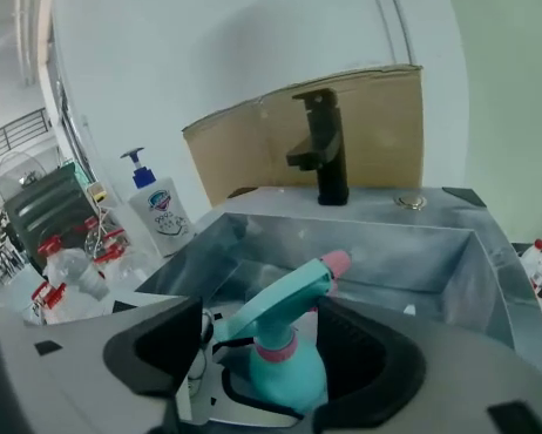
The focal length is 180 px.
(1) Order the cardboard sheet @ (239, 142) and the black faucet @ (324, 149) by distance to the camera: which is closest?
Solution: The black faucet.
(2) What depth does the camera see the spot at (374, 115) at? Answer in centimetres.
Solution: 26.4 centimetres.
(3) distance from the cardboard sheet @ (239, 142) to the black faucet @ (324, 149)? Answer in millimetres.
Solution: 328 millimetres.
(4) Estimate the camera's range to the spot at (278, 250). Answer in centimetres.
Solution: 35.1 centimetres.
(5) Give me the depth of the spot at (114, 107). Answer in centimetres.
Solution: 62.8 centimetres.
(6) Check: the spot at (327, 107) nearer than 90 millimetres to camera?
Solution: No.
